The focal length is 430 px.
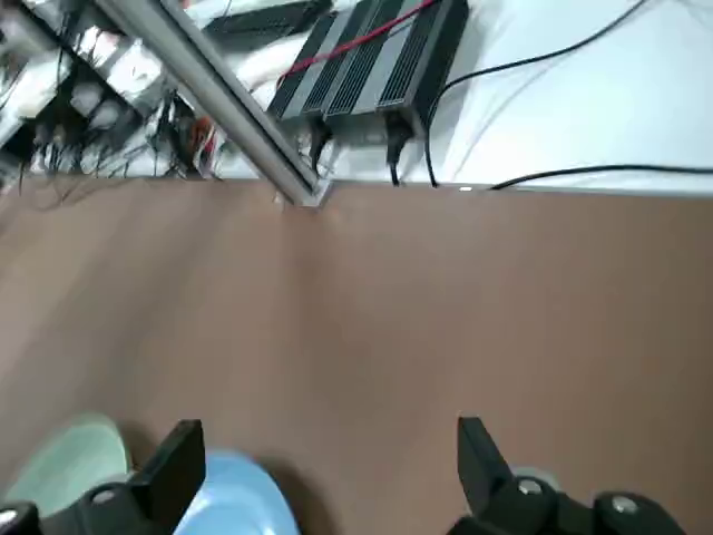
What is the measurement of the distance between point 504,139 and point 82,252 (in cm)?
70.0

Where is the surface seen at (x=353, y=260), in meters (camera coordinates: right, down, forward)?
(-0.004, -0.009, 0.436)

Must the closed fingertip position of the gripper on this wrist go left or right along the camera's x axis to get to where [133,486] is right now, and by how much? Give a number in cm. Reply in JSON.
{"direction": "left", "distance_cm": 4.6}

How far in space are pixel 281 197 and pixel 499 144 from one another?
0.887 feet

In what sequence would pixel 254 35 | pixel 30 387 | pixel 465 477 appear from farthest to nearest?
pixel 254 35, pixel 30 387, pixel 465 477

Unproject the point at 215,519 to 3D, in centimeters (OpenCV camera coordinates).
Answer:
(-11.7, 20.6, 35.2)

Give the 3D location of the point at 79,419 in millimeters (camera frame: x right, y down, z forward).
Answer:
(-328, 177, 504)

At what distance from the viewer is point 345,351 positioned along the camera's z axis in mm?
383

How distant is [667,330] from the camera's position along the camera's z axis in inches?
10.89

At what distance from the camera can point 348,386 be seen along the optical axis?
36.4 centimetres

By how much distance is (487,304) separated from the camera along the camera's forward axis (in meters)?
0.344

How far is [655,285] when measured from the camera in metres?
0.294

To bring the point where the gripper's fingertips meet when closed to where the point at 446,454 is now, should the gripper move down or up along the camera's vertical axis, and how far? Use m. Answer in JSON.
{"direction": "down", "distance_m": 0.074}

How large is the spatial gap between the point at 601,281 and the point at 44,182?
1.216 m

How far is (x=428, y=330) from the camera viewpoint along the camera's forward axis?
35.6 centimetres

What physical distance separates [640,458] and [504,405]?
81 millimetres

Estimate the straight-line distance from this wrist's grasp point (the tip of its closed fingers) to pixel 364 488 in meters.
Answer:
0.190

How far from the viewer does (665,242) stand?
306 mm

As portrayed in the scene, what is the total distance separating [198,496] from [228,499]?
0.120 feet

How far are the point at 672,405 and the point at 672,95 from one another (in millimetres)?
266

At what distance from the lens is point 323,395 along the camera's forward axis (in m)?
0.370

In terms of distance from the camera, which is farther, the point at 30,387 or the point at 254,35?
the point at 254,35

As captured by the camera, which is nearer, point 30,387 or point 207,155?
point 30,387

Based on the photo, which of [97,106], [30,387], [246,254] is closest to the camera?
[246,254]

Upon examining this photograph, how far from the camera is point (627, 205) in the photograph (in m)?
0.332

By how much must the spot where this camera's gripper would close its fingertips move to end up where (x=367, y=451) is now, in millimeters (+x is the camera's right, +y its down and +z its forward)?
(15, 84, 171)
